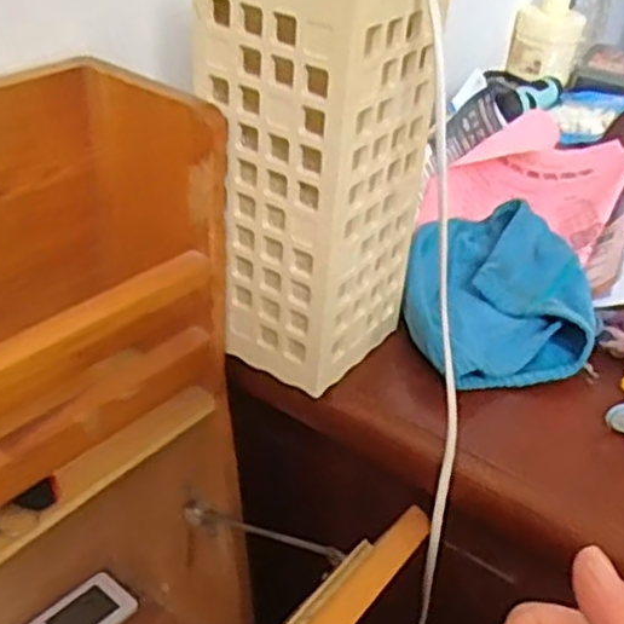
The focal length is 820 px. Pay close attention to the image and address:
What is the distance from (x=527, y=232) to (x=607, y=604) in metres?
0.369

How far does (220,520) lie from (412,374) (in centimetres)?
17.7

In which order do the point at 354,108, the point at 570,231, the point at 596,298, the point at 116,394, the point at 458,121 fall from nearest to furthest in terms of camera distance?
the point at 354,108, the point at 116,394, the point at 596,298, the point at 570,231, the point at 458,121

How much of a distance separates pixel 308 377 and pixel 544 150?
0.404 m

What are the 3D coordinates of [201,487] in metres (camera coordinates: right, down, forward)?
(-0.080, 0.127, 0.593)

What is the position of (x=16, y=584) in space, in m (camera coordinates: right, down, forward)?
(-0.234, 0.216, 0.650)

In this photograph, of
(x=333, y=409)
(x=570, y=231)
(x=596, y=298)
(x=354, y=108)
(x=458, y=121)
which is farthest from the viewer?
(x=458, y=121)

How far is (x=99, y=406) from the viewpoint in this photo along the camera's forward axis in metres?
0.446

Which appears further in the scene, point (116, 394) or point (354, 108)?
point (116, 394)

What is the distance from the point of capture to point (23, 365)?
0.403 m

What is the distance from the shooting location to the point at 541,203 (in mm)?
746

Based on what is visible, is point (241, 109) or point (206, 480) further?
point (206, 480)

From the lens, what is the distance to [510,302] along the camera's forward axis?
57.2 centimetres

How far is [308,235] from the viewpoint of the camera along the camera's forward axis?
1.493 feet

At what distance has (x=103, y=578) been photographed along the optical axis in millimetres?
692

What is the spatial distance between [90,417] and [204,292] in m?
0.101

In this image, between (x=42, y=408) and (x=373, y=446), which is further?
(x=373, y=446)

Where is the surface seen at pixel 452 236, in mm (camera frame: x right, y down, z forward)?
(107, -57, 620)

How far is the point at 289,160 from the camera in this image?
0.437 m

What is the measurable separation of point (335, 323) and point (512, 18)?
612 millimetres

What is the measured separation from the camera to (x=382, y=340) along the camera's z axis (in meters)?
0.556

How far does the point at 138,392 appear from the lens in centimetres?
46.6

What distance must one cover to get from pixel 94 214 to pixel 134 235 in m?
0.034
